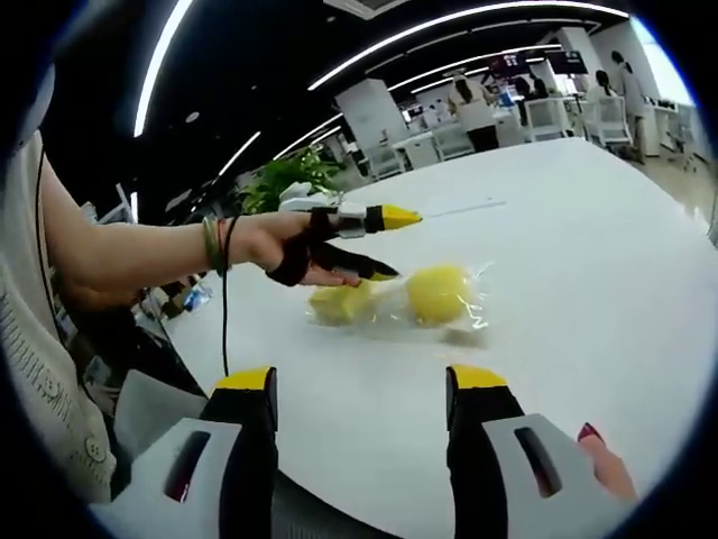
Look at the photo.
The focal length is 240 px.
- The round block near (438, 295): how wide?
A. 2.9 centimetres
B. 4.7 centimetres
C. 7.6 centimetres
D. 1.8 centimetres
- C.
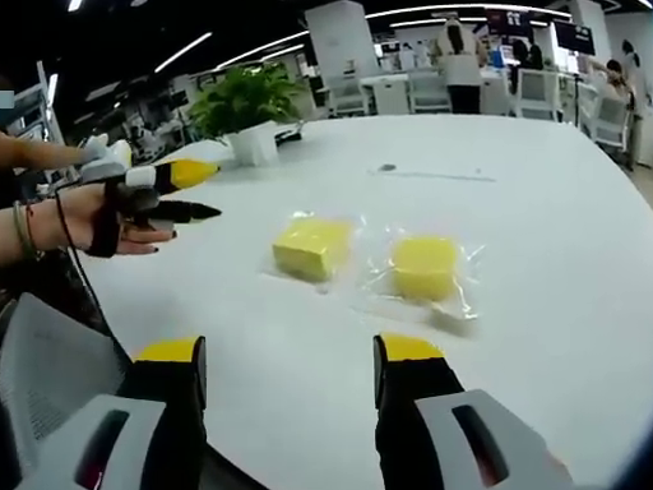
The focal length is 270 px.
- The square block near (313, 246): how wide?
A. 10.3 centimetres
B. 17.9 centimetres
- A.
